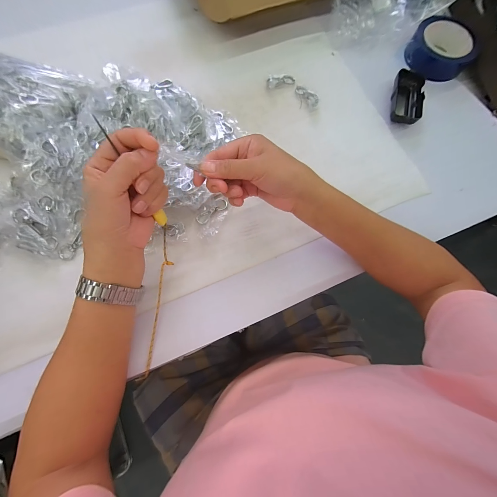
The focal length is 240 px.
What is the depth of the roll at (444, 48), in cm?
45.4
